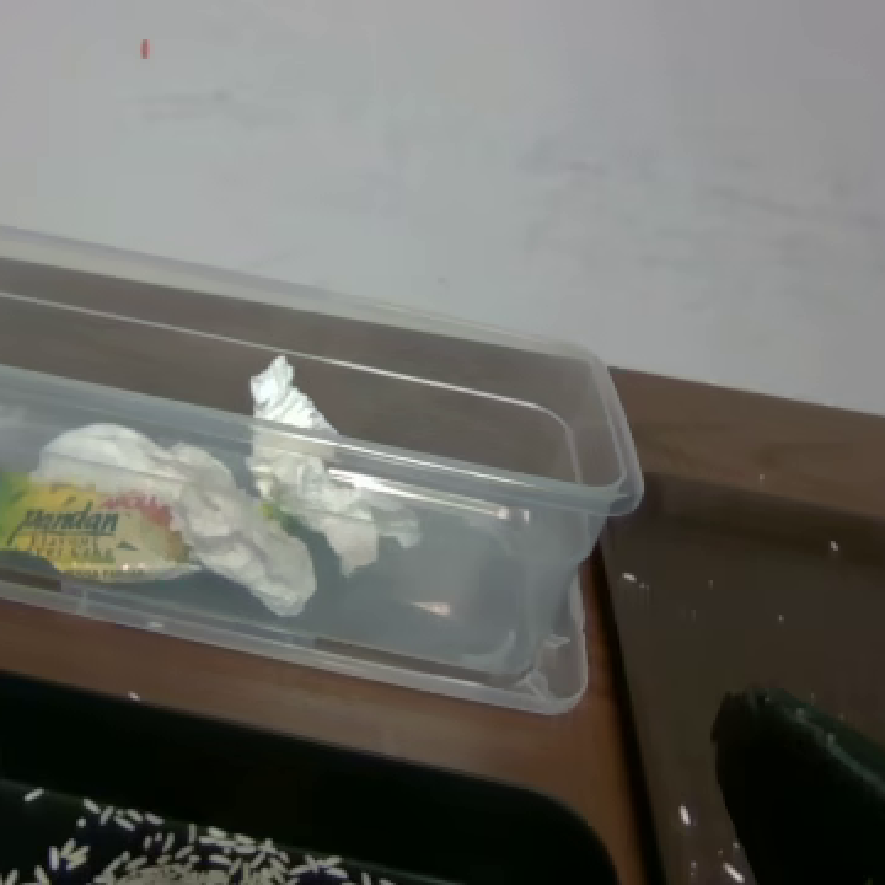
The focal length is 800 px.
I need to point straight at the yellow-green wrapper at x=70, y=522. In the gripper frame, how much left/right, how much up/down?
Left: 11.2 cm / down: 9.2 cm
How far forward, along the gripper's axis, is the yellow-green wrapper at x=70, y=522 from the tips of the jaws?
19.4 cm
